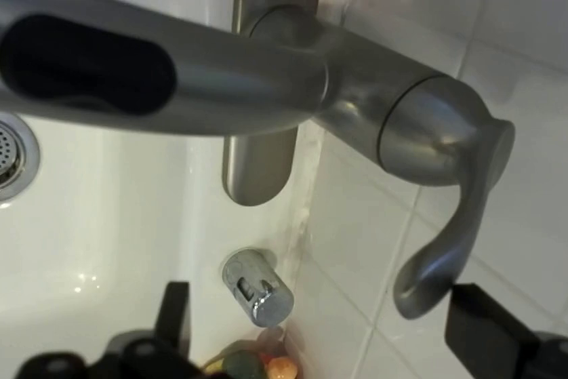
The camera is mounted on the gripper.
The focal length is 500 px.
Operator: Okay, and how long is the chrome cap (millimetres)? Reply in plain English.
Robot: close to 78 mm
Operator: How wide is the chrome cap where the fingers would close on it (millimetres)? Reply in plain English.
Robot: 43 mm or so.
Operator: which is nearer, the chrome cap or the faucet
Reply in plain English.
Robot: The faucet is the nearer one.
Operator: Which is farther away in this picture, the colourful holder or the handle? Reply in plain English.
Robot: The colourful holder is further away.
